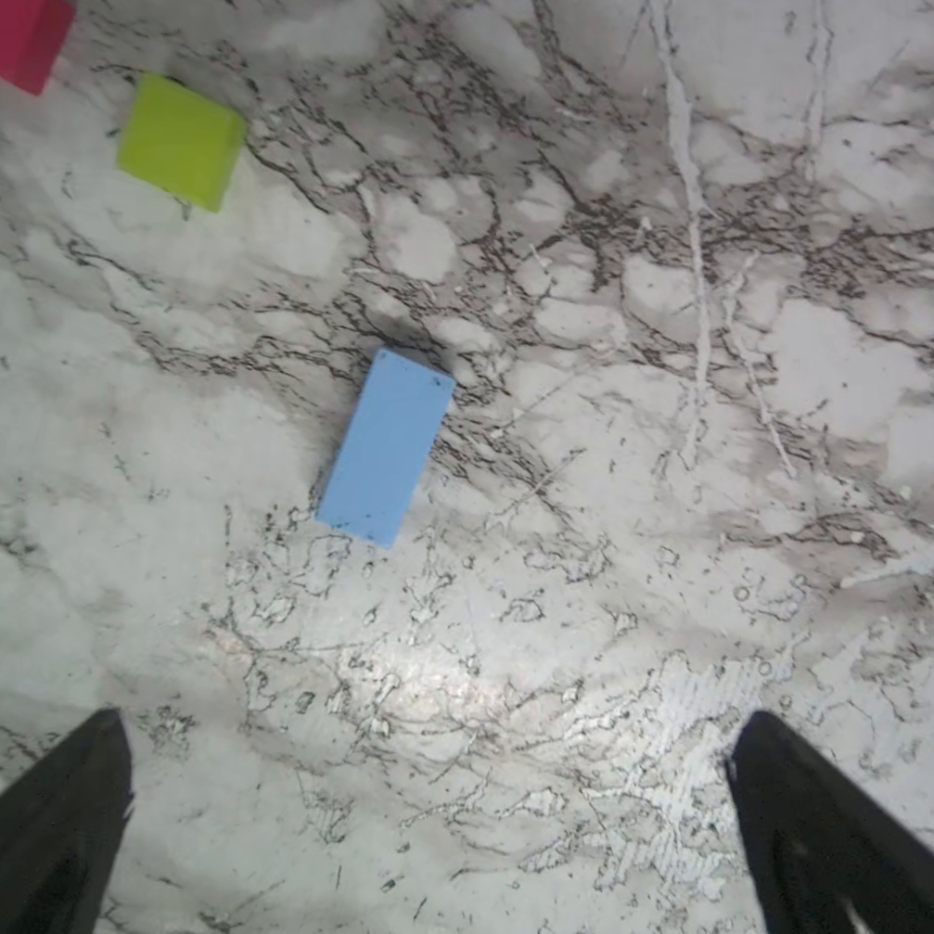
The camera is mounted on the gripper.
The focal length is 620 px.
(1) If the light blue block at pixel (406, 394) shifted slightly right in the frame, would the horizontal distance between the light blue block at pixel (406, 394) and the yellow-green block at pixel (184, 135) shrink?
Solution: No.
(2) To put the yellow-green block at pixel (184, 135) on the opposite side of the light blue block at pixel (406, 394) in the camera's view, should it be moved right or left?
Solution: Right.
